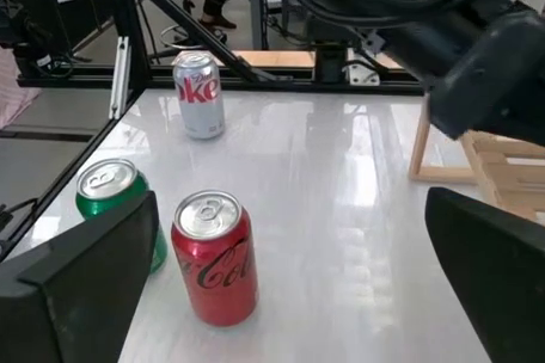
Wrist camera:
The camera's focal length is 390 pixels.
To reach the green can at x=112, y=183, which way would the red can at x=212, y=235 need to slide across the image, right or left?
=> Left
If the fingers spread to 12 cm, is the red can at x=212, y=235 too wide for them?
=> No
